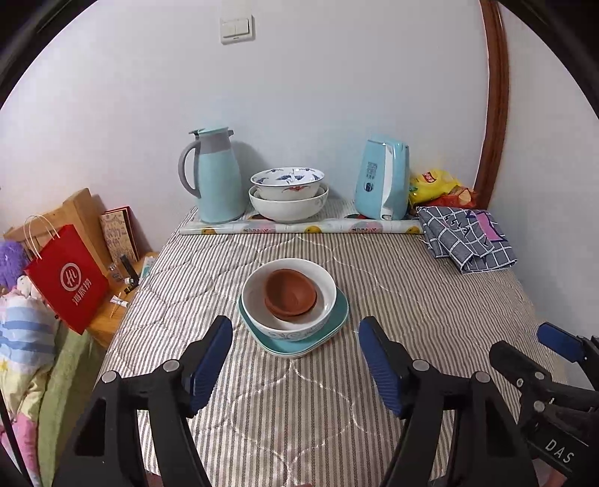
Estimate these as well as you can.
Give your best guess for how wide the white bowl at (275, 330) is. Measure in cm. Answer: 12.1 centimetres
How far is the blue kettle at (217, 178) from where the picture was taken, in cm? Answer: 49.9 centimetres
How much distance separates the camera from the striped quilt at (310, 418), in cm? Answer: 23.0 centimetres
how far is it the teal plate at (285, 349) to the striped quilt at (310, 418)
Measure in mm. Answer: 95 millimetres
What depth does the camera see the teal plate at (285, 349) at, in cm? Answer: 27.0 centimetres
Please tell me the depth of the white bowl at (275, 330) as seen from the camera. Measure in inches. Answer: 10.0 inches
